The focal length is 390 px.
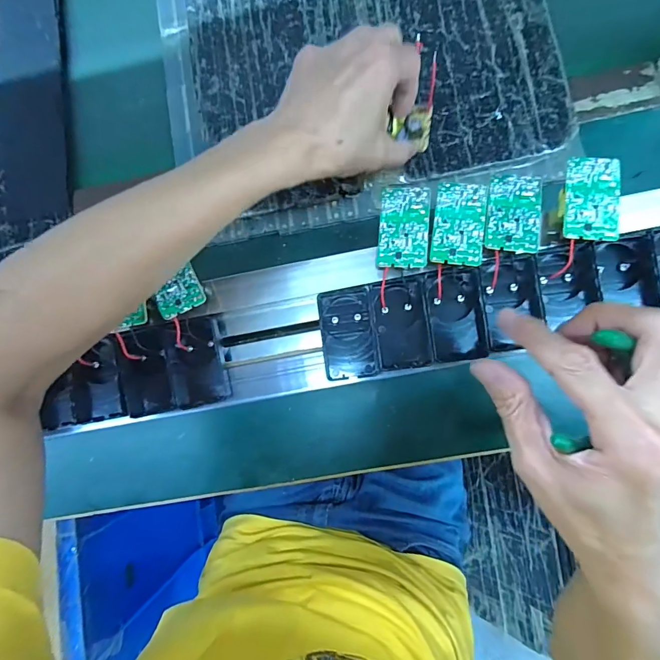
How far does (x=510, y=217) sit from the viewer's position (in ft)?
0.964

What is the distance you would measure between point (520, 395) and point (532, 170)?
25.9 cm

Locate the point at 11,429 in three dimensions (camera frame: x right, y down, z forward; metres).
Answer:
(-0.174, 0.054, 0.215)

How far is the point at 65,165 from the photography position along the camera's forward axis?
1.401 ft

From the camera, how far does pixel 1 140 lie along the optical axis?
0.438 metres

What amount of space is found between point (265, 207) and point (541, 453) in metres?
0.318

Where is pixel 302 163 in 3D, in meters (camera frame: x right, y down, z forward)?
(-0.019, -0.113, 0.268)

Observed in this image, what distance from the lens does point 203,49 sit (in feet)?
1.372

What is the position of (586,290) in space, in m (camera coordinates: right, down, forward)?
(0.200, -0.031, 0.308)

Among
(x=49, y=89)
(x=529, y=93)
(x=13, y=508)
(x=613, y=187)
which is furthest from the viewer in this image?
(x=49, y=89)

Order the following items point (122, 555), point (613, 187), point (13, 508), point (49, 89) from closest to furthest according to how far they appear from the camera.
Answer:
point (13, 508)
point (613, 187)
point (49, 89)
point (122, 555)

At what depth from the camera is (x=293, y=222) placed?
1.295ft

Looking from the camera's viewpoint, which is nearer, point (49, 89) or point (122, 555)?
point (49, 89)

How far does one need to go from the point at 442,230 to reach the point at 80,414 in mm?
340

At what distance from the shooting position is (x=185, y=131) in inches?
16.32

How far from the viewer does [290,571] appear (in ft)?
1.372

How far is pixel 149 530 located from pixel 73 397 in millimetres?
347

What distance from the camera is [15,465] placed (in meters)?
0.213

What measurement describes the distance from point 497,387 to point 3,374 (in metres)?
0.268

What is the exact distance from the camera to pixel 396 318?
12.98 inches

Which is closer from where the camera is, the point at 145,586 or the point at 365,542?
the point at 365,542

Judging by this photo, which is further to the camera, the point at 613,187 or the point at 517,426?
the point at 613,187
